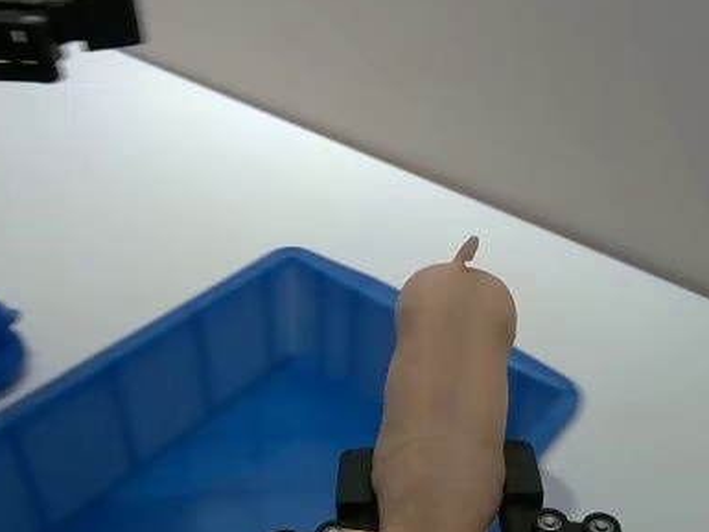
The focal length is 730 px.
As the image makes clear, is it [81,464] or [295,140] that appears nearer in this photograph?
[81,464]

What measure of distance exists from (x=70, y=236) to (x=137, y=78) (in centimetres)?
27.8

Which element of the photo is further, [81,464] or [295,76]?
[295,76]

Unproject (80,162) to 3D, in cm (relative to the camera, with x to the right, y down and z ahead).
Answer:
(-22.4, -8.4, 61.7)

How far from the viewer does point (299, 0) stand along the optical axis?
635mm

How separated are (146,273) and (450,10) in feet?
0.964

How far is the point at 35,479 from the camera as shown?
0.306m

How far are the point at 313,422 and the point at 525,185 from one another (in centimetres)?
27.8

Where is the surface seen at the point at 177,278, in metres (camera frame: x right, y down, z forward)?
(-0.117, 0.009, 0.496)

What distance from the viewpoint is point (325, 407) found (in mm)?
391

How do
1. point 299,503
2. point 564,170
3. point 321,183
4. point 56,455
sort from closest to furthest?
point 56,455 → point 299,503 → point 564,170 → point 321,183

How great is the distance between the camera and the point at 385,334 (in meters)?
0.367

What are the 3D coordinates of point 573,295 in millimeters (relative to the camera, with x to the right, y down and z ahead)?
(150, 20, 487)

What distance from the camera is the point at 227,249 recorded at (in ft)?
1.722

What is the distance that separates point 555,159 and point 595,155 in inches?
1.30

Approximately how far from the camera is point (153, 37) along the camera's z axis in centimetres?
78.2

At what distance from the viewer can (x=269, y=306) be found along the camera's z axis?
1.287ft

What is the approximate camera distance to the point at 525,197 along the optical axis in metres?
0.566

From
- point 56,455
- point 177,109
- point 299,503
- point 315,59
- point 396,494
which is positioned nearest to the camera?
point 396,494

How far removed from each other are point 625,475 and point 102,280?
34.6cm

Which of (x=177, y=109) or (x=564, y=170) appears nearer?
(x=564, y=170)

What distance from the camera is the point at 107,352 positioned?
1.051 feet

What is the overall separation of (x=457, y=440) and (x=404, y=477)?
1.4 cm
